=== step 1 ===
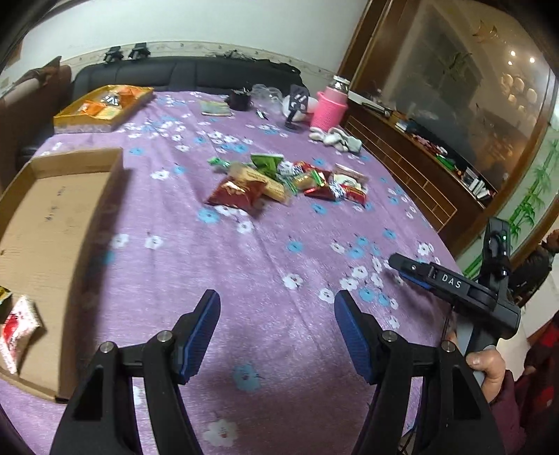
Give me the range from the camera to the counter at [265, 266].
213 millimeters.

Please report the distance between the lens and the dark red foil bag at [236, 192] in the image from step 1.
241 millimeters.

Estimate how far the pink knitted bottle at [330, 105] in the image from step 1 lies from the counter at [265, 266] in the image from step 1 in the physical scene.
500 millimeters.

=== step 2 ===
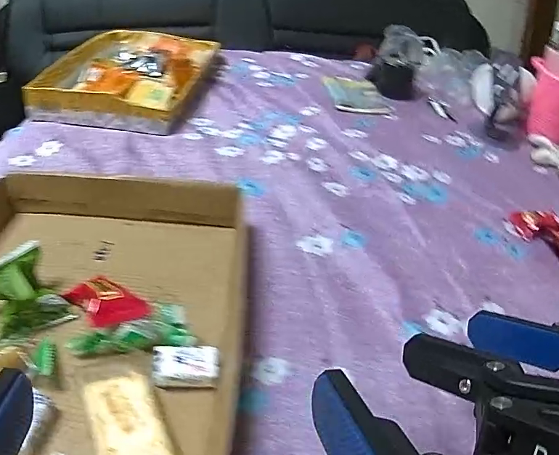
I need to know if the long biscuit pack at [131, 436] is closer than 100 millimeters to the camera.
No.

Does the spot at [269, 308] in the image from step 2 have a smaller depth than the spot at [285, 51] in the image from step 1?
Yes.

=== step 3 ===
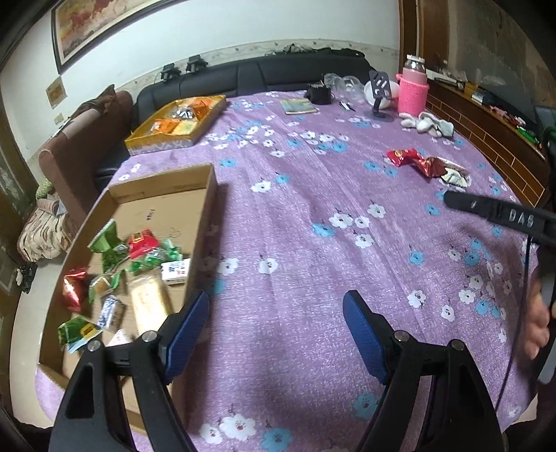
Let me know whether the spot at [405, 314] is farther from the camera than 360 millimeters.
No.

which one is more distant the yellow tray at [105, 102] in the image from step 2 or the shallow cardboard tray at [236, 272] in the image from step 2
The yellow tray.

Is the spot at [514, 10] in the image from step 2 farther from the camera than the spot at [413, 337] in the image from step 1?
Yes.

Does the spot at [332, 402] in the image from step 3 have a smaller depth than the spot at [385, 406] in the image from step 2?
Yes.

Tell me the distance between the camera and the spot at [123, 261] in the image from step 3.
211 millimeters.

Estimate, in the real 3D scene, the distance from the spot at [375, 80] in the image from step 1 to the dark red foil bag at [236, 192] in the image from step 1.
1630 millimeters.

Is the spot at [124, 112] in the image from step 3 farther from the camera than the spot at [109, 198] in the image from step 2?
Yes.

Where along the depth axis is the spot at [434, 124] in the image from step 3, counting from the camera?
343 millimeters.

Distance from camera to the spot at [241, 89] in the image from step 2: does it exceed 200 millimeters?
Yes.

